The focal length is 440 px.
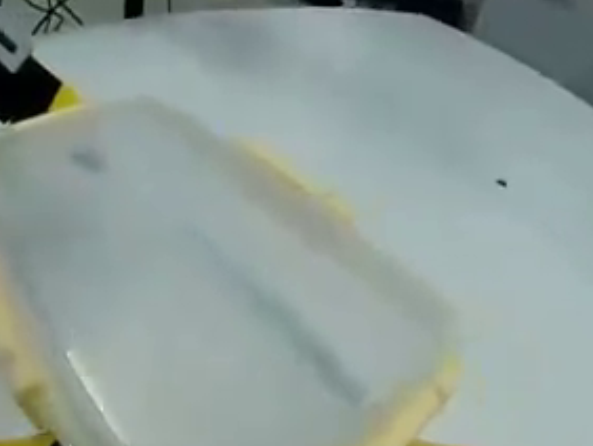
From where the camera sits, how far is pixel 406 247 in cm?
26.3

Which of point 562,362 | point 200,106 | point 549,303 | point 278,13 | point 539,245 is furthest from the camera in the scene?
point 278,13

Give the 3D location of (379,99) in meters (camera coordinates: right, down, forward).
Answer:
(0.088, -0.126, 0.442)

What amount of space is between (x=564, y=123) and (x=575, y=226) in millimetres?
321

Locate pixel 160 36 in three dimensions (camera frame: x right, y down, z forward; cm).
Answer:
(-15.9, -23.3, 49.8)

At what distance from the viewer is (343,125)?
1.233 ft

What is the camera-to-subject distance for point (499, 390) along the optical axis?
195 mm

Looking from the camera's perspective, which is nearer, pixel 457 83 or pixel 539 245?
pixel 539 245

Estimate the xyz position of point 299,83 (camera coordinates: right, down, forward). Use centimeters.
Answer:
(0.6, -14.1, 43.5)

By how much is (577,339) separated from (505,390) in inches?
3.18

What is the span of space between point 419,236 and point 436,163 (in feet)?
0.357

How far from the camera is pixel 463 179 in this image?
346mm

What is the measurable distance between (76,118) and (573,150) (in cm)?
55.2

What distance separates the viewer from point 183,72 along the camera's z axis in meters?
0.414

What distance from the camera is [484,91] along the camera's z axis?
0.567 metres

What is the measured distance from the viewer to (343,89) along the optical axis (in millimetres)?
446

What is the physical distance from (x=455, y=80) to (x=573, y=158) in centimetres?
19.3

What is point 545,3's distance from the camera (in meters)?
1.021

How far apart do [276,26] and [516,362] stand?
0.552 meters

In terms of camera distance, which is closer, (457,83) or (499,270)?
(499,270)

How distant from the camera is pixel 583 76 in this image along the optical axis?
1016mm

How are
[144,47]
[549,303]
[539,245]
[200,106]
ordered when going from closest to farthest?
[549,303]
[539,245]
[200,106]
[144,47]

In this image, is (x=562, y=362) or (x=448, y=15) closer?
(x=562, y=362)
